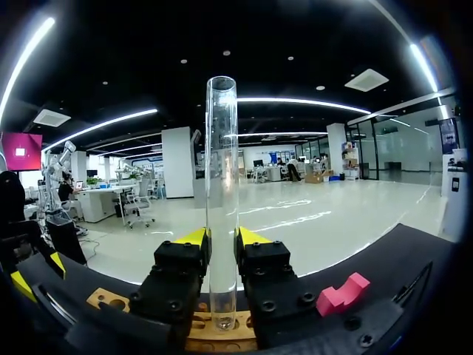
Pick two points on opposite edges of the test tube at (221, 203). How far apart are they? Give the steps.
True span ≈ 2.1 cm
Endpoints: (206, 203), (238, 203)
Span in pixels = 238 - 206 = 32 px
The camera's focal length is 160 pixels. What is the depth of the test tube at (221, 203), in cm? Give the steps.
Depth = focal length · true span / span in pixels = 160 · 2.1 / 32 = 10.5 cm
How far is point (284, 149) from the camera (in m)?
5.525
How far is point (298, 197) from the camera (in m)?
3.693
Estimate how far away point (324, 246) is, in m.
1.469
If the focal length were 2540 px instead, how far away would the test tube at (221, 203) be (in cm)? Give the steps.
Depth = focal length · true span / span in pixels = 2540 · 2.1 / 32 = 166.7 cm
